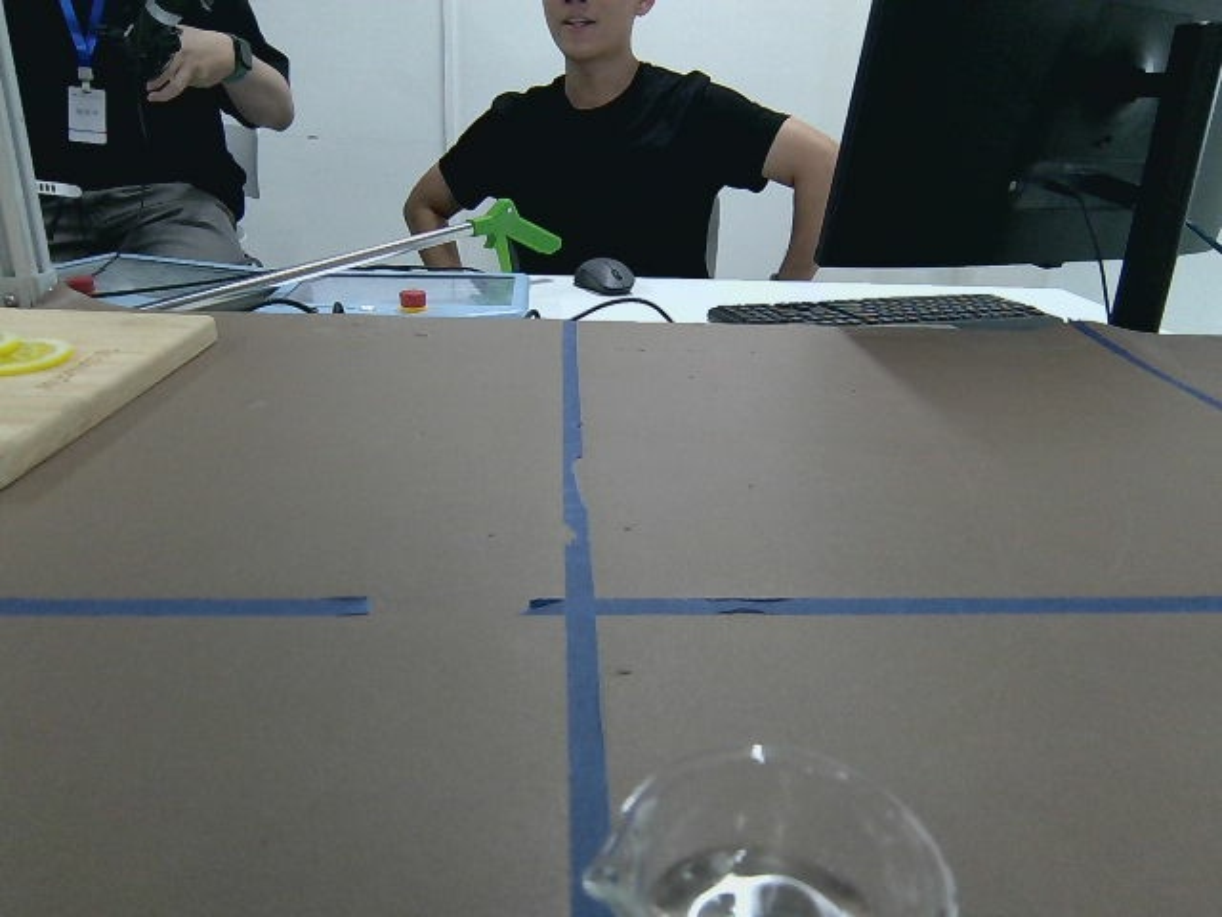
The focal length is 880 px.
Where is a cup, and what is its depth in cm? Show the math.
Position in the image: (757, 830)
Opposite edges: (613, 831), (925, 831)
Apparent size = 925 − 613 = 312 px
Physical size ≈ 7.7 cm
Depth = focal length × physical size ÷ apparent size = 880 × 7.7 ÷ 312 = 21.7 cm
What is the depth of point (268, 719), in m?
0.25
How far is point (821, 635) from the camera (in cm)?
29.7
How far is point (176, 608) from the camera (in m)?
0.29
